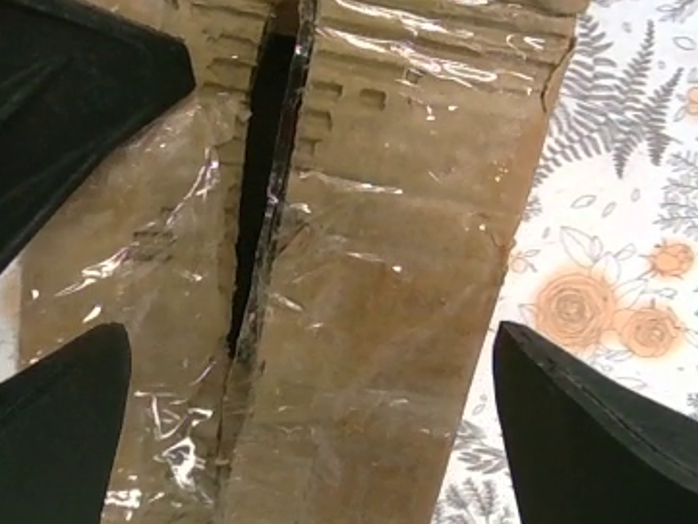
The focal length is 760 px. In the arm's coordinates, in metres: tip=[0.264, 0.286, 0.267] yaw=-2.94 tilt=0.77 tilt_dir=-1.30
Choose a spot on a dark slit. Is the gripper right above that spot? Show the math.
Dark slit: pixel (263, 159)
Going straight down, the gripper lands at: (318, 322)
Error right in the picture ≈ -0.014 m
Error up in the picture ≈ 0.036 m
Picture right, in the arm's axes = (cos(yaw), sin(yaw)) = (cos(-2.94), sin(-2.94)) = (-0.980, -0.200)
Picture up, in the arm's axes = (-sin(yaw), cos(yaw)) = (0.200, -0.980)
Move = error right × picture right + error up × picture up = -0.014 × (-0.980, -0.200) + 0.036 × (0.200, -0.980) = (0.021, -0.032) m
New position = tip + move = (0.264, 0.286) + (0.021, -0.032) = (0.285, 0.254) m
Length of the move = √(0.021² + (-0.032)²) = 0.038 m
Lined up (within 0.02 m)? 0.038 ≥ 0.02, so no
